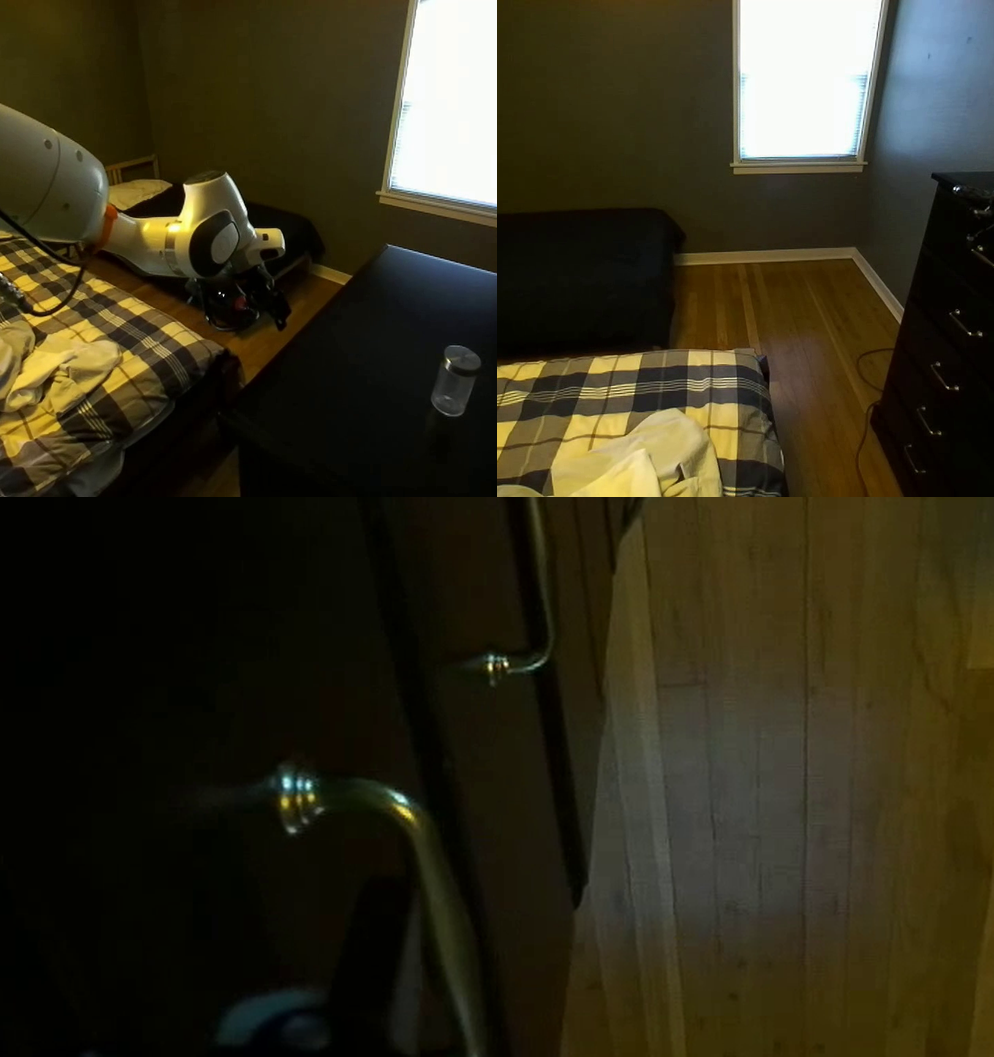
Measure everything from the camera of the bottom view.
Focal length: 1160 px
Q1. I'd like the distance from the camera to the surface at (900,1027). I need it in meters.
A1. 1.808 meters

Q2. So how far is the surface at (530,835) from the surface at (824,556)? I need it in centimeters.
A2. 94.3 centimeters

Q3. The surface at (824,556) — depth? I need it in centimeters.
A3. 136.1 centimeters

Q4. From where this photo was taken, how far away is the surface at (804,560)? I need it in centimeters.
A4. 136.7 centimeters

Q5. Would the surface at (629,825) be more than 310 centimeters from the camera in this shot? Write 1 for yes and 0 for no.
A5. 0

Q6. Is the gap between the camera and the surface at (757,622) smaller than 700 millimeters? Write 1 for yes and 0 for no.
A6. 0

